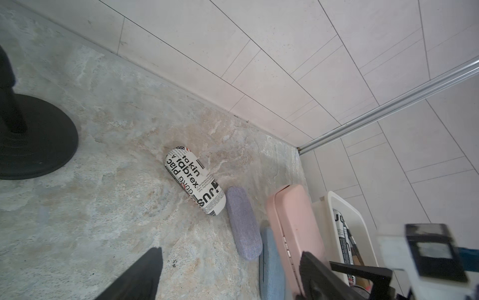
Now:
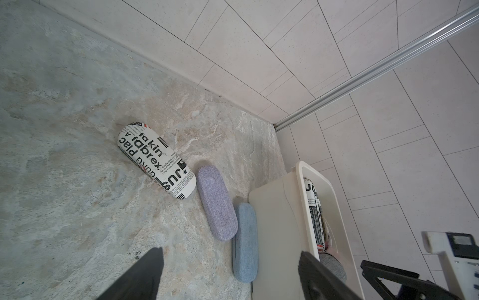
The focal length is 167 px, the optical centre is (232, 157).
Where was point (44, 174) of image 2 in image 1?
[113, 186]
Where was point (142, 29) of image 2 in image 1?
[188, 69]
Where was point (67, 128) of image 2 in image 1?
[130, 150]
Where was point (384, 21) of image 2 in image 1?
[412, 55]
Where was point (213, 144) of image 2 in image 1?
[241, 166]
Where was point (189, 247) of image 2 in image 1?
[217, 262]
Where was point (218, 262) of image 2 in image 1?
[242, 281]
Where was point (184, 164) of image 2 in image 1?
[216, 184]
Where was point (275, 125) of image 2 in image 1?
[299, 149]
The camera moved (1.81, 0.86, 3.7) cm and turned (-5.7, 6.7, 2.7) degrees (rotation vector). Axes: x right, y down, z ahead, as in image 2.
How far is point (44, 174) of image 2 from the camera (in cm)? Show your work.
Match in image 1: (113, 186)
Lens distortion: small
With the camera's turn undone = (113, 186) rotated by (5.7, -6.7, -2.7) degrees = (84, 178)
Parallax in x = 84 - 44 = 40 px
Pixels from centre = 84 - 232 = -148 px
Depth = (focal length · move right - pixels from centre · move ahead) / parallax = (167 · 1.81 - (-148) · 3.7) / 40 = (302.27 - (-547.6)) / 40 = 849.87 / 40 = 21.2 cm
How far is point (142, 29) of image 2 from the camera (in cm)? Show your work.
Match in image 1: (188, 69)
Lens distortion: small, but non-square pixels can throw off triangulation
Depth by eye ≈ 35.9 cm
